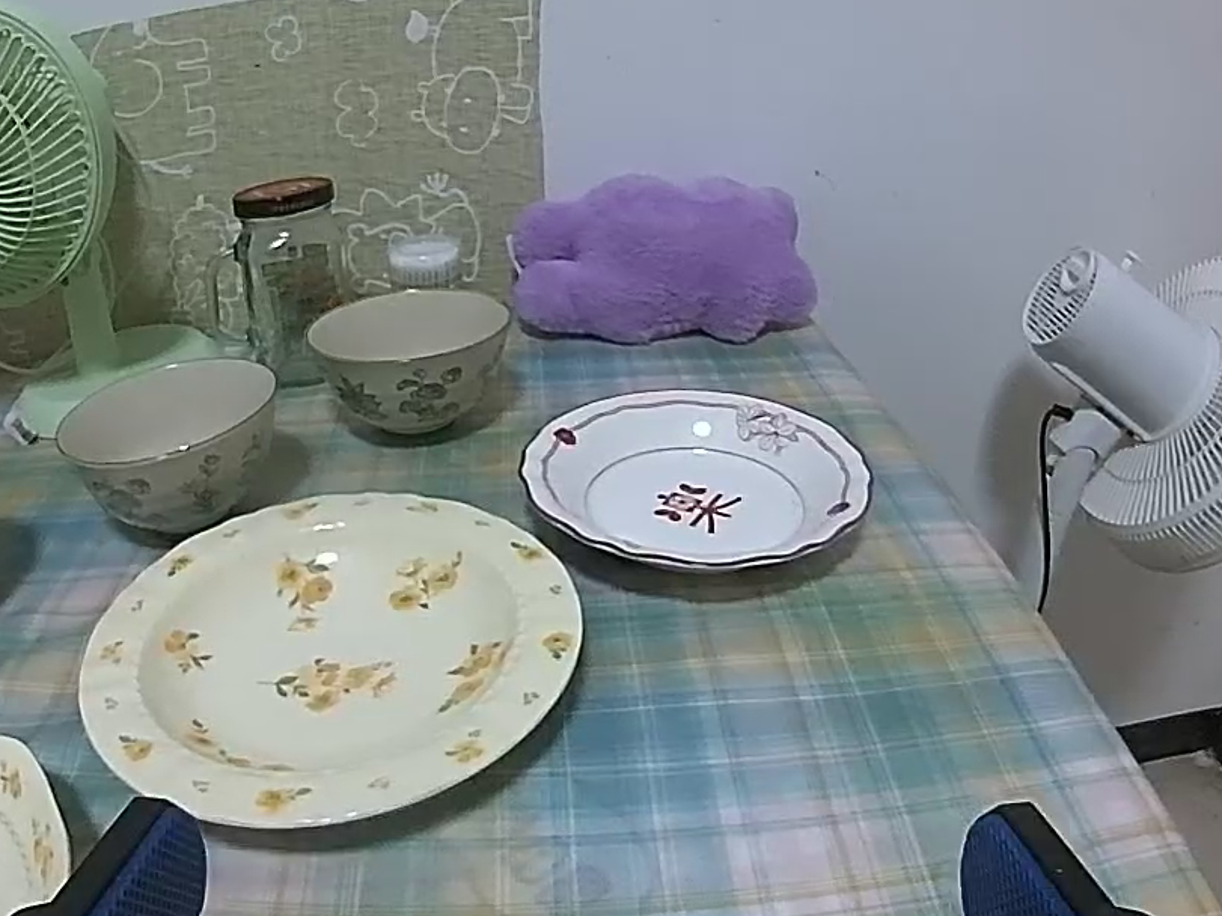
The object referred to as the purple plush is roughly 0.22 meters long.
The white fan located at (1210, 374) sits 0.61 meters from the camera.
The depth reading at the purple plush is 0.66 meters.
